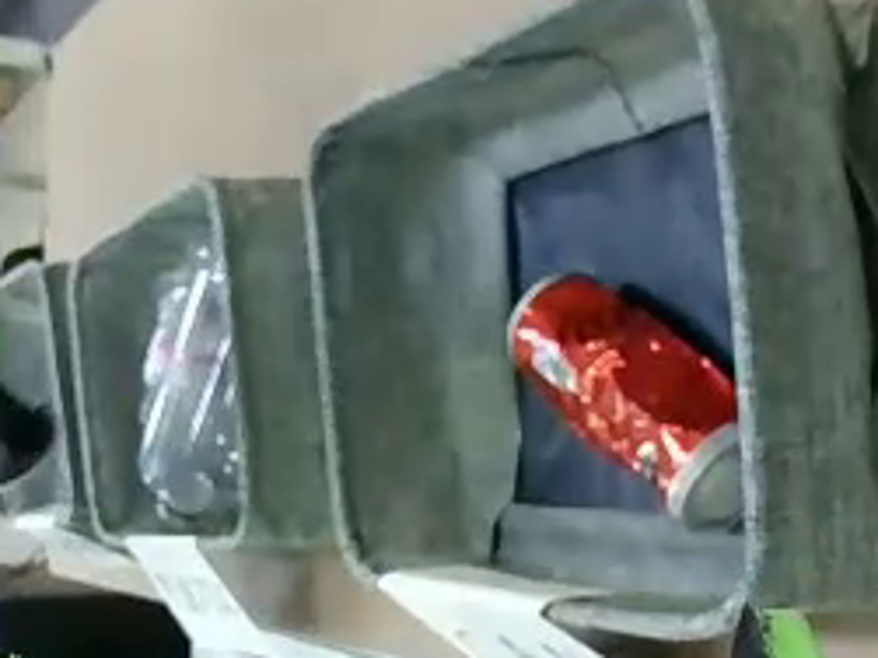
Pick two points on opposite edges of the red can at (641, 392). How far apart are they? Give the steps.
Physical span ≈ 5.7 cm
Opposite edges: (594, 447), (686, 342)
Span in the image = √((686 − 594)² + (447 − 342)²) = 140 px
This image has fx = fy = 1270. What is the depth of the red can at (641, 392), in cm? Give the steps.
Distance = focal length × physical span / span in the image = 1270 × 5.7 / 140 = 51.7 cm
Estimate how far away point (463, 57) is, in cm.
50.5
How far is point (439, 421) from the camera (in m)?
0.645
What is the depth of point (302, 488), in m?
0.735
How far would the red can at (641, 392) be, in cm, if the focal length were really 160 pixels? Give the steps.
Distance = focal length × physical span / span in the image = 160 × 5.7 / 140 = 6.5 cm
